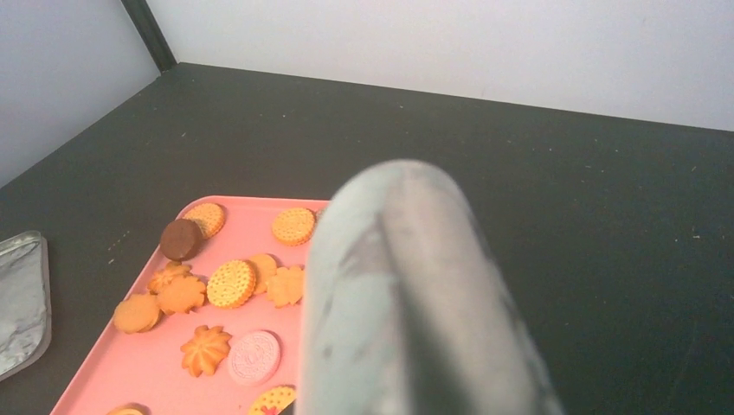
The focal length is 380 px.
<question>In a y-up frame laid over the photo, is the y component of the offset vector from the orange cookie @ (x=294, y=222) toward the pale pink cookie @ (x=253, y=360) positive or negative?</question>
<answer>negative</answer>
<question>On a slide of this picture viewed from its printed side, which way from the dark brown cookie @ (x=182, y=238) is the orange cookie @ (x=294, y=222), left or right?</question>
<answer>right</answer>
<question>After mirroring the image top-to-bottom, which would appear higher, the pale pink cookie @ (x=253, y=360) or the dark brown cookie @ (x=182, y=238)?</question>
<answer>the pale pink cookie</answer>
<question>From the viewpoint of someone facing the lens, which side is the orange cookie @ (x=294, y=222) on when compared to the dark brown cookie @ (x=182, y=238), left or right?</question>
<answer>left</answer>
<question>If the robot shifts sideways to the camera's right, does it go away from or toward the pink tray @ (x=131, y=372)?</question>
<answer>away from</answer>
